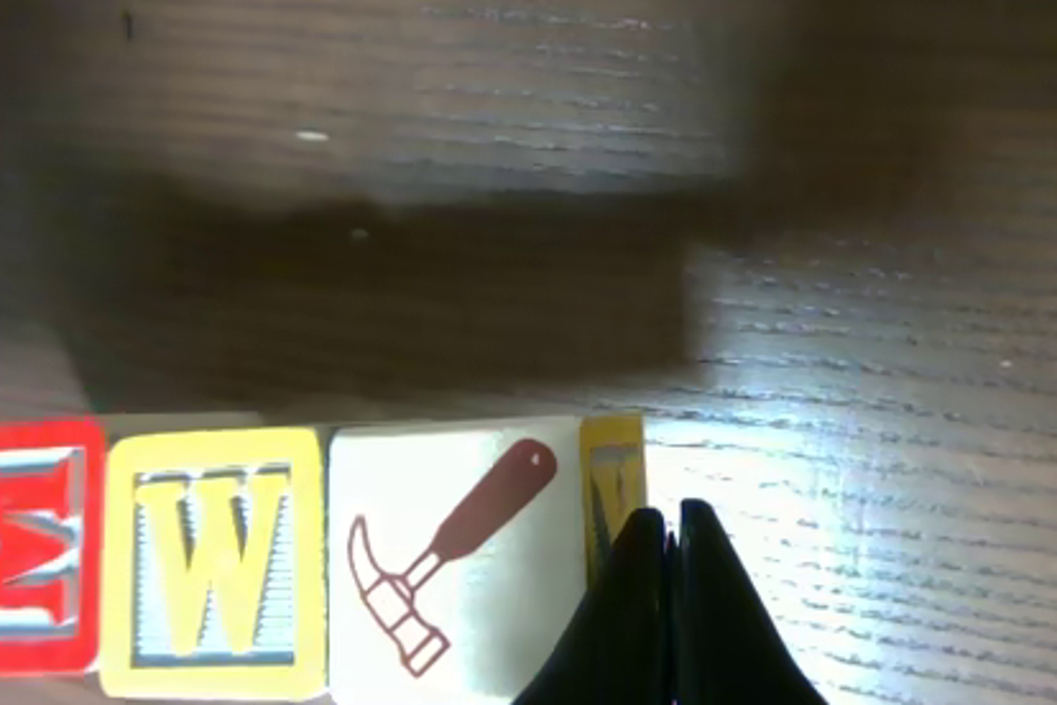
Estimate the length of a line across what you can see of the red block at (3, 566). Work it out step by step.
True span: about 2.7 cm
Edge pixels: (0, 672), (8, 425)
Span in pixels = sqrt((8 - 0)^2 + (672 - 425)^2) = 247 px
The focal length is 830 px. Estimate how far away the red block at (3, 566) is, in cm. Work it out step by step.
Distance from the camera = focal length * true span / span in pixels = 830 * 2.7 / 247 = 9.1 cm
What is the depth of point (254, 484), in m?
0.089
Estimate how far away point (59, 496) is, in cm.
9.2
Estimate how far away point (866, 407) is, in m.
0.131
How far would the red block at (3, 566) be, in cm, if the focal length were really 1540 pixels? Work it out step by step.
Distance from the camera = focal length * true span / span in pixels = 1540 * 2.7 / 247 = 16.8 cm
